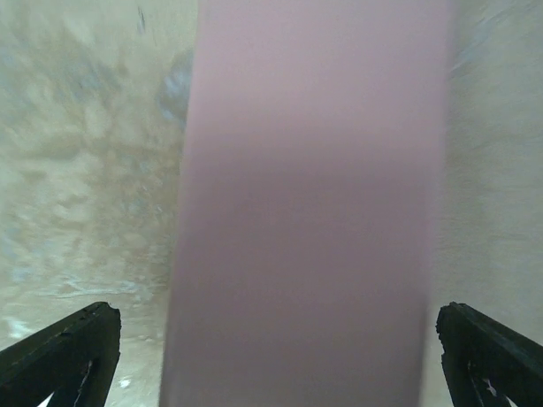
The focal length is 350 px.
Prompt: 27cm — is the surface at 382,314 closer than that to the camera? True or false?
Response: true

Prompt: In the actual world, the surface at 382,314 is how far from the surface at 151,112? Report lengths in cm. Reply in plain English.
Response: The real-world distance between the surface at 382,314 and the surface at 151,112 is approximately 10.7cm.

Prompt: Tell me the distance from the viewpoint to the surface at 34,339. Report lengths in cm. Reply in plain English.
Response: Measured from the camera, the surface at 34,339 is 7.1cm away.

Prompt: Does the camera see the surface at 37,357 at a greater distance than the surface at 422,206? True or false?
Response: false

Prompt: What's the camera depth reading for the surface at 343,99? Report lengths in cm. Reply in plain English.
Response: Relative to the camera, the surface at 343,99 sits at a depth of 12.2cm.

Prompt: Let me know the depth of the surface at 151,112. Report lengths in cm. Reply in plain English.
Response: The surface at 151,112 has a depth from the camera of 12.1cm.

